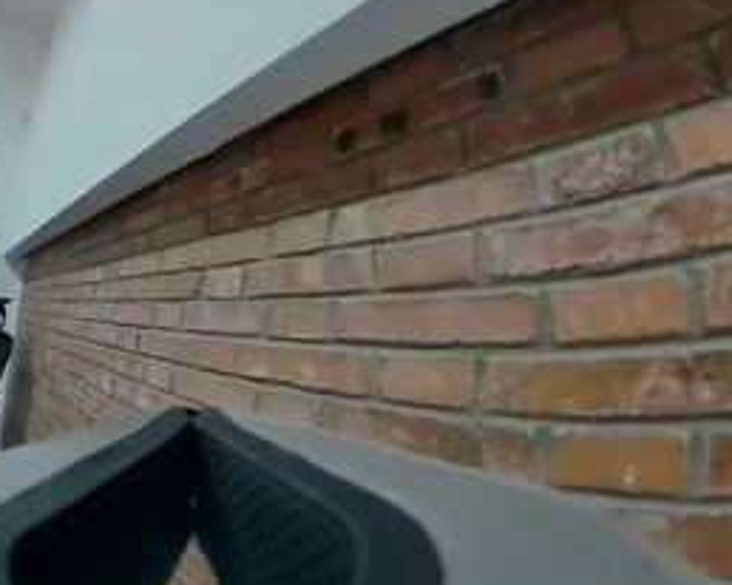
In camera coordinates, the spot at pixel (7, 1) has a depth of 1655 mm.
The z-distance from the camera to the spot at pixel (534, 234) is 403 mm.
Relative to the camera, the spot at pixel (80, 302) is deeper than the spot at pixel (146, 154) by 479 mm.
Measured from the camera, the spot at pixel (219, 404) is 646 mm away.
